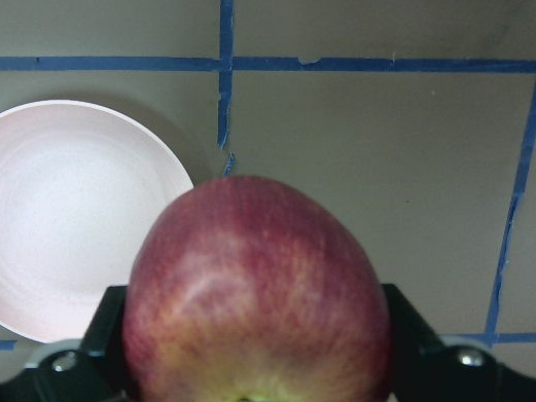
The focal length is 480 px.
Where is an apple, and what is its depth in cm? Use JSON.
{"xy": [255, 322], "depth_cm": 10.4}
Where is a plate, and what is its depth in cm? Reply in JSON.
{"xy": [52, 195], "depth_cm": 37.6}
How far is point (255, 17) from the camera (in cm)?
34.9
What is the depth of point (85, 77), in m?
0.357
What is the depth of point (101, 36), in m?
0.349
